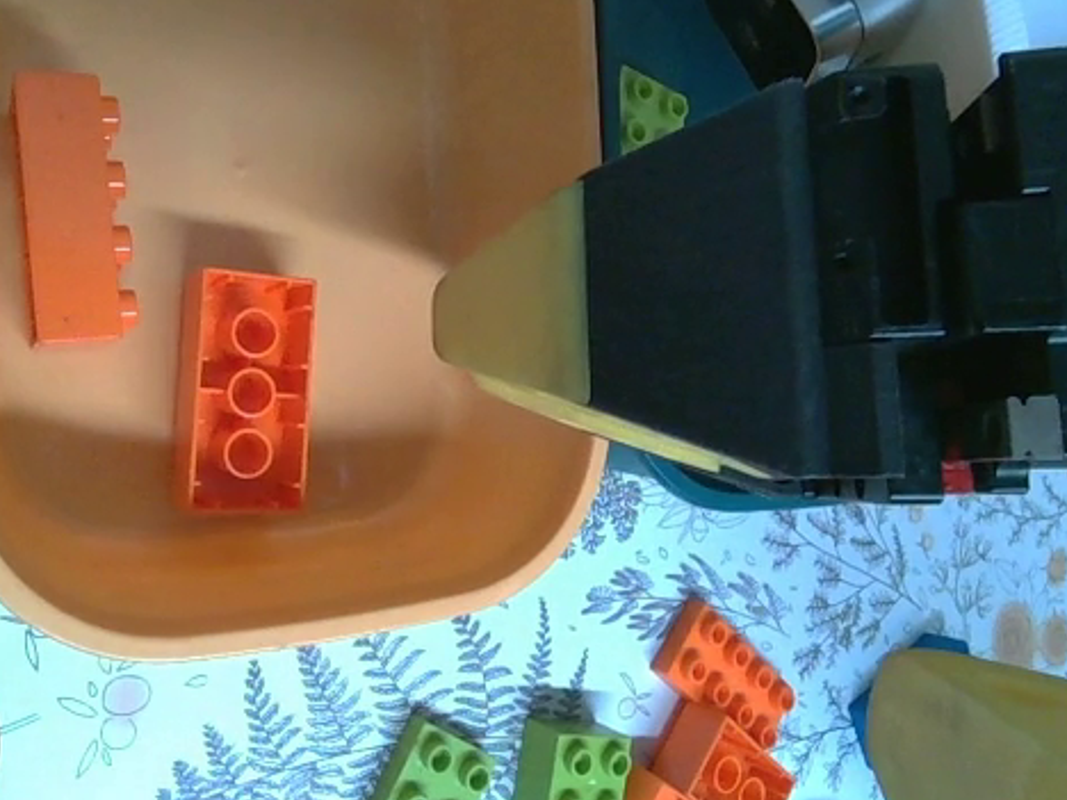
If the aim is to nudge the orange lego at (67,119) so it ends up nearer the lime brick at (573,773), should the gripper contact the orange lego at (67,119) on its right or left side from the camera's perspective?
a) right b) left
b) left
With pixel rows counted downward from the top edge, which has the larger row number, the lime brick at (573,773) or the orange lego at (67,119)?
a) the lime brick b) the orange lego
a) the lime brick
Which image half, right or left, should the arm drop a lid in so it is on the other side from the orange lego at (67,119)?
a) left b) right
b) right
Which of the orange lego at (67,119) or the lime brick at (573,773) survives longer if the picture is cropped downward from its top?
a) the orange lego b) the lime brick
b) the lime brick
Because of the orange container at (329,17), which side of the frame is the risky lane, right or left?
a) right b) left
b) left
